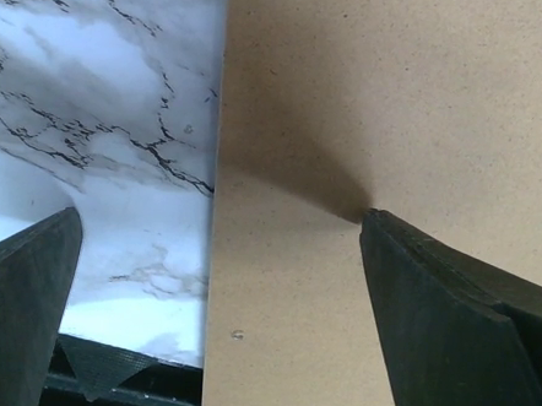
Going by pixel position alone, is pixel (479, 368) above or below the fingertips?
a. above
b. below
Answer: b
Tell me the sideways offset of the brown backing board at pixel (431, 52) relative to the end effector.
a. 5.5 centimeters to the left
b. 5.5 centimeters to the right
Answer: b
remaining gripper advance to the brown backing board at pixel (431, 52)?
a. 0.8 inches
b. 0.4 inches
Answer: a
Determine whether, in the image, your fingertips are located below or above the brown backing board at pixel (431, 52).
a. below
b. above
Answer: a
